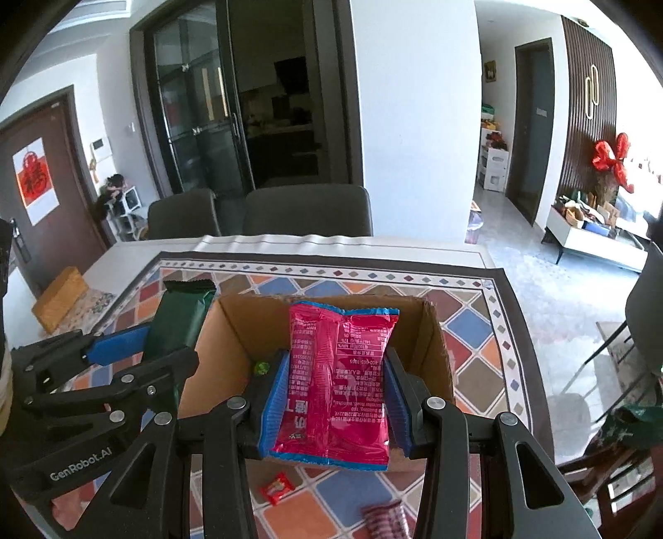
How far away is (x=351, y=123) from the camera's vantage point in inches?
41.60

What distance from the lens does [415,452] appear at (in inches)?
2.49

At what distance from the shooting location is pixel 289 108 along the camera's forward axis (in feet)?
9.11

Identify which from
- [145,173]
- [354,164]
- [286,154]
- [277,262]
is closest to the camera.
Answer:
[277,262]

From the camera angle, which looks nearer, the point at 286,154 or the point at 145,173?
the point at 145,173

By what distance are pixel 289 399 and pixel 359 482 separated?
0.22m

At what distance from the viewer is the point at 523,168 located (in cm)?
231.4

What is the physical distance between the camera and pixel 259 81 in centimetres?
251.4

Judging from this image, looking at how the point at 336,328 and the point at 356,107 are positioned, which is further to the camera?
the point at 356,107

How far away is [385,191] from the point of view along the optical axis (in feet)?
4.17

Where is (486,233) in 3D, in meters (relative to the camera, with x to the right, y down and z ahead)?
(1.363, -0.471, 1.979)

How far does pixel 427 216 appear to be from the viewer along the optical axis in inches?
51.69

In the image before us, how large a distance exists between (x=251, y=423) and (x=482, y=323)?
1.393 feet

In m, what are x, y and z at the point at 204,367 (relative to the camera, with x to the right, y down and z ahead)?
(-0.134, 0.084, 0.228)

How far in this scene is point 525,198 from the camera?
7.563 ft

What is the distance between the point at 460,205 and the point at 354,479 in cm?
136.1

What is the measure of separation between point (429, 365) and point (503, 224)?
8.371 feet

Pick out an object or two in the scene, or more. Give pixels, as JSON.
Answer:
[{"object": "glass door", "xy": [199, 125]}]
